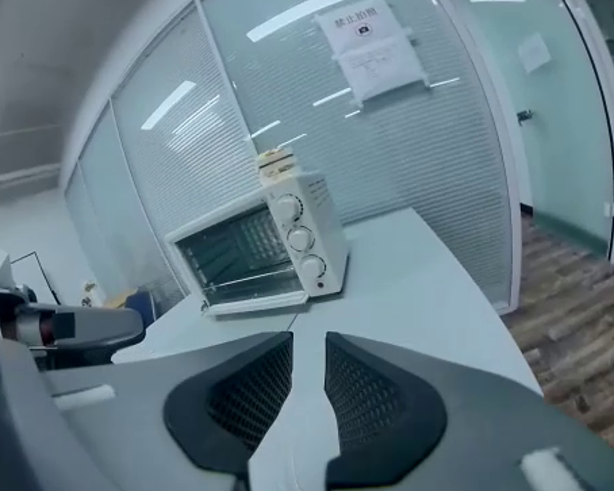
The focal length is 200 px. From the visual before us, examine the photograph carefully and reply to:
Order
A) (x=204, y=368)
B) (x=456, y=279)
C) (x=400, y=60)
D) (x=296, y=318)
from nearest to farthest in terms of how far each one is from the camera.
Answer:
(x=204, y=368) → (x=456, y=279) → (x=296, y=318) → (x=400, y=60)

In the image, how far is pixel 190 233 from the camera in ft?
1.507

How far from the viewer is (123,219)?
1437 millimetres

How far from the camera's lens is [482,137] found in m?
0.631

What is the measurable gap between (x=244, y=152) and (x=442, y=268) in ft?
3.159

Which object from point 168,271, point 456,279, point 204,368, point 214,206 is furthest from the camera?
point 168,271

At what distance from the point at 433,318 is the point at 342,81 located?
0.907 meters

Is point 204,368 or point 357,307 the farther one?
point 357,307

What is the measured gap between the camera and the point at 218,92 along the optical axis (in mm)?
840

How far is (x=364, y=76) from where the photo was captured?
0.663 meters

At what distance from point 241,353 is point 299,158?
91.3 centimetres

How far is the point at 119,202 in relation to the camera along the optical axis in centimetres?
137.5

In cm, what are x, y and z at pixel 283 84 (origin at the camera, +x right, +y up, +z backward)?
(-10.7, 72.4, -76.3)

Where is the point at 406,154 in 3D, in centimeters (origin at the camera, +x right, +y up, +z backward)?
(41.7, 37.6, -75.5)

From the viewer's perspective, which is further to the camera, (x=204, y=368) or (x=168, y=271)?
(x=168, y=271)

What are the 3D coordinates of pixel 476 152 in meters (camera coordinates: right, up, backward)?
(0.721, 0.387, -0.663)

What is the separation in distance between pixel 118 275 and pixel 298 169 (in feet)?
8.568

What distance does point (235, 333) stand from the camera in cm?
44.0

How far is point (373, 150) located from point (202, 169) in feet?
2.997

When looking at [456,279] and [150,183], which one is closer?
[456,279]

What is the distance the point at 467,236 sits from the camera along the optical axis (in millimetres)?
801

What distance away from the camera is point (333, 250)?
16.96 inches

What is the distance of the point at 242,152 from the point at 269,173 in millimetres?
672
